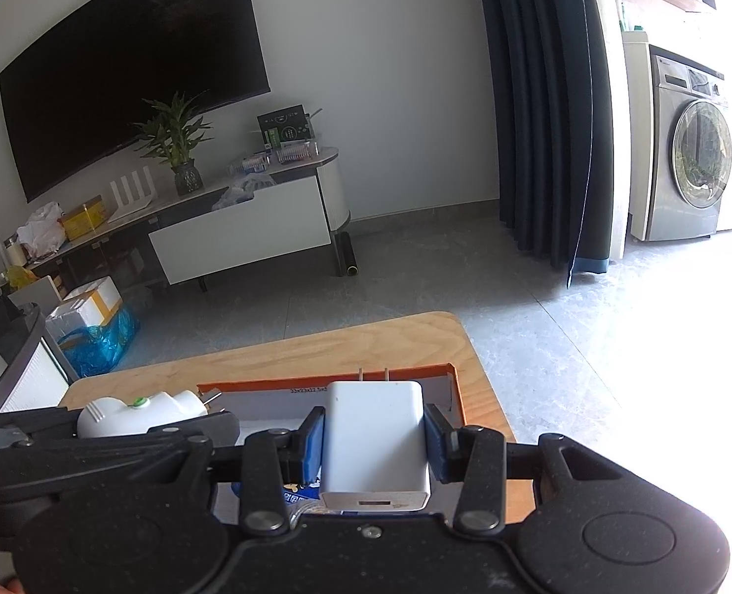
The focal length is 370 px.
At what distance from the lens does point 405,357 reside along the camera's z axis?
0.354m

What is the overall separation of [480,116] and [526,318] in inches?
34.68

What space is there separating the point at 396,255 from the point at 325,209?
1.291ft

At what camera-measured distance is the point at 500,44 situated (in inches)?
39.65

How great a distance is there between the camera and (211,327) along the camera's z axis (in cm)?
120.1

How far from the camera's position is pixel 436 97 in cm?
128.6

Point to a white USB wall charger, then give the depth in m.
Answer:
(375, 444), 0.110 m

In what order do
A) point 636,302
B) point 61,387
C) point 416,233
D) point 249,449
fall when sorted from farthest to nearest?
point 416,233 > point 636,302 > point 61,387 > point 249,449

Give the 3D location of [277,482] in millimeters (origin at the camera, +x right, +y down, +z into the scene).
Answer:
(-18, 37, 66)

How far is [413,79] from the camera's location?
1.243 metres

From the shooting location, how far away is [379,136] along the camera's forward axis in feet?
4.494

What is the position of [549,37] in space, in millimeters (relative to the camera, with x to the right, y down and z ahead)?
(499, -736, 738)

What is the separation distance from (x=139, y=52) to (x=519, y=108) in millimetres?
1407

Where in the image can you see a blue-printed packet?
(297, 498)

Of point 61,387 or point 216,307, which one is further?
point 216,307

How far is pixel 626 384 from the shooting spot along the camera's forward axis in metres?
0.687

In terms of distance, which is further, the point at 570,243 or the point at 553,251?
the point at 553,251

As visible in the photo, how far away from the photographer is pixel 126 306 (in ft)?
4.008

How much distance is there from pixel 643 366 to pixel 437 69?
1.241 m
